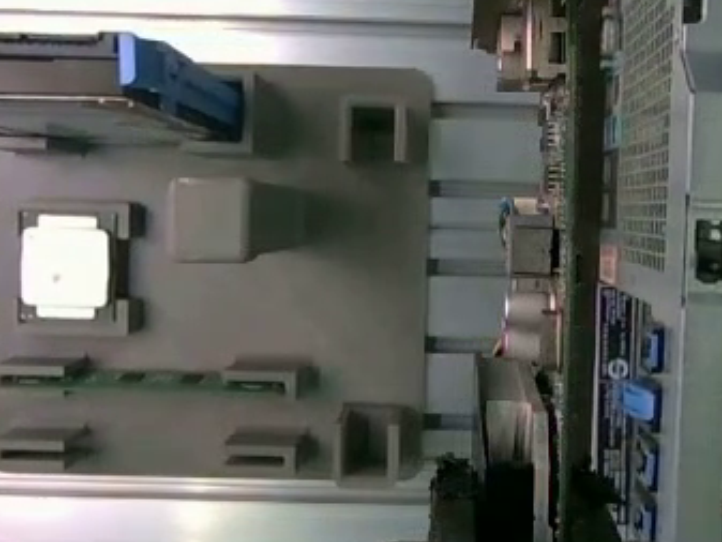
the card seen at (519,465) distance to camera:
13 centimeters.
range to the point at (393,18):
42 centimeters.
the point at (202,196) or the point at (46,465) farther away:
The point at (46,465).
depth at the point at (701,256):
25 centimeters.
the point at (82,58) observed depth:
28 centimeters.
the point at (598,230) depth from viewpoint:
40 centimeters.
